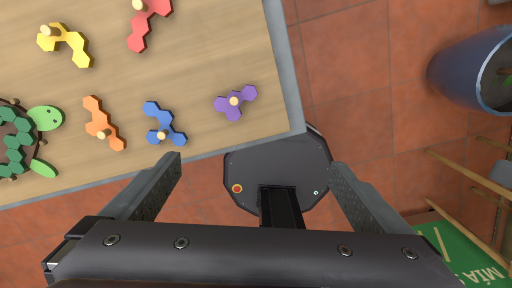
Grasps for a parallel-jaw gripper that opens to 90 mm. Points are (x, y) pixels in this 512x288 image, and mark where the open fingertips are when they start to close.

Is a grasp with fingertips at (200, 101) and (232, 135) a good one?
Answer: No

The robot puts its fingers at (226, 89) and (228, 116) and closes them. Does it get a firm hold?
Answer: No

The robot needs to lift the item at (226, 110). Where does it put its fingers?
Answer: [[224, 86], [249, 112]]

